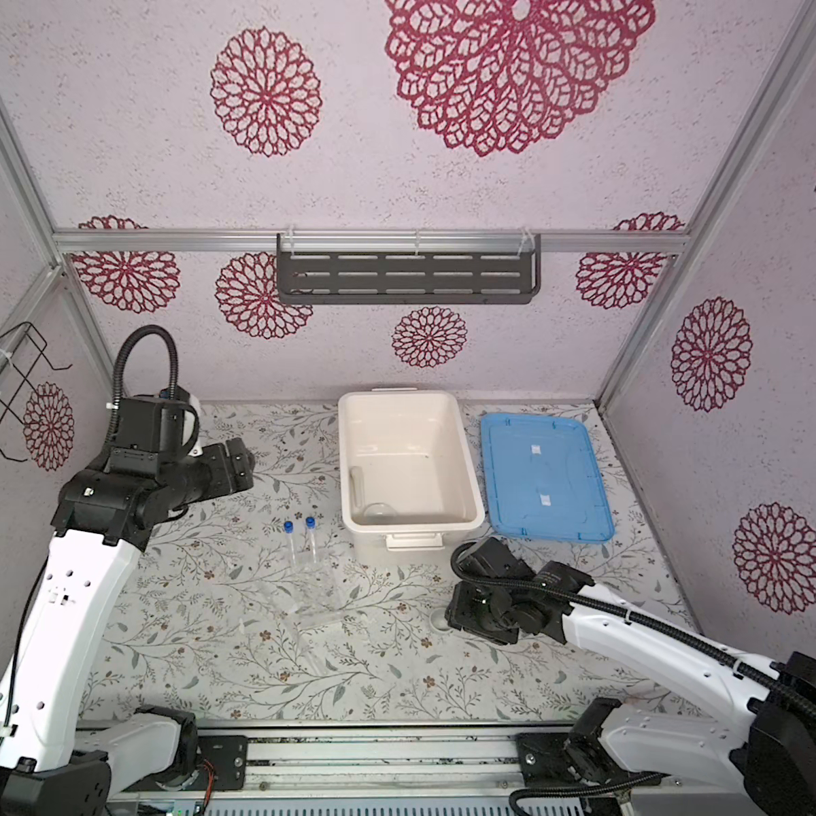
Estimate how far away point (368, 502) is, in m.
1.06
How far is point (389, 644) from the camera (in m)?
0.87
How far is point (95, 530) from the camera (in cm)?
44.2
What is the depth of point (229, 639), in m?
0.88
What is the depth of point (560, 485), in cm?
107.9
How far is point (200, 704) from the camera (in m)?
0.81
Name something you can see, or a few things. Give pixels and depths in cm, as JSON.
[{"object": "large white porcelain bowl", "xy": [379, 512], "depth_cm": 101.9}, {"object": "blue plastic lid", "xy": [545, 480], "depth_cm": 109.9}]
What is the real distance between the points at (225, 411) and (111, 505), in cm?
79.9
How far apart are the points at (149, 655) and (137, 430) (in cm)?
52.7
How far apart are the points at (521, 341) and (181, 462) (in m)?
0.86
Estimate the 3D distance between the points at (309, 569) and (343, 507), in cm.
18.2
